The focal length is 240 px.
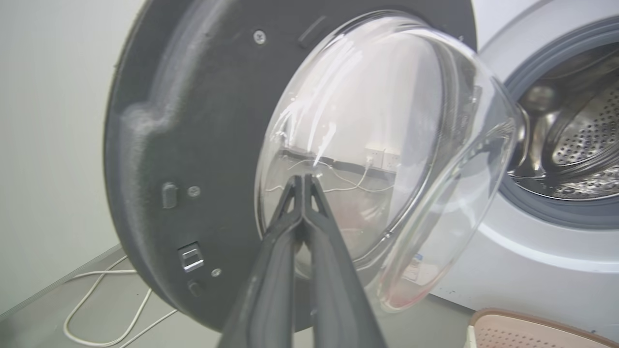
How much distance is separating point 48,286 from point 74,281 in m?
0.11

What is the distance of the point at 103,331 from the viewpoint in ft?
1.93

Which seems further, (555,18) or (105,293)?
(105,293)

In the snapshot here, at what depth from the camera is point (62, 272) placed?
0.66 meters

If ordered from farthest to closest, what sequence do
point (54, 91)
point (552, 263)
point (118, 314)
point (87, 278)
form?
point (87, 278) → point (118, 314) → point (54, 91) → point (552, 263)

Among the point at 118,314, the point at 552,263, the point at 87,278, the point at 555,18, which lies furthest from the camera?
the point at 87,278

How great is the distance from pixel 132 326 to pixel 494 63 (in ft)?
3.26

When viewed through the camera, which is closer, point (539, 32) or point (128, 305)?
point (539, 32)

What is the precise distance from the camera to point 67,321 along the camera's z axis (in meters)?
0.61

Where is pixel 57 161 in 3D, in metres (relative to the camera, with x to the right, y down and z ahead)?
(-0.644, -0.017, 0.586)

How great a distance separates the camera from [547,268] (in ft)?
1.46

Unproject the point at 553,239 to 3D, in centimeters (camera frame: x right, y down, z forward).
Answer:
(47.5, 13.6, 43.2)

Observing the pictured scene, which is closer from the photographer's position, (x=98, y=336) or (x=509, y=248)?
(x=509, y=248)

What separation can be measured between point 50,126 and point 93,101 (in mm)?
113

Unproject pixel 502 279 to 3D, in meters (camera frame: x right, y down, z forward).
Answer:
(0.428, 0.243, 0.501)

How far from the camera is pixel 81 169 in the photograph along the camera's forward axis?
0.63 metres

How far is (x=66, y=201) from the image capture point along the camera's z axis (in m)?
0.63

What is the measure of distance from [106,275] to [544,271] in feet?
3.88

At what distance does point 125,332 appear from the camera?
0.59 meters

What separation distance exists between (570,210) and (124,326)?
1046 mm

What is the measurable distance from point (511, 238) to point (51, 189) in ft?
3.61

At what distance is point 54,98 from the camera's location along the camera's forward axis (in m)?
0.55

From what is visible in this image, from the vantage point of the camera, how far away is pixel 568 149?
0.65 m
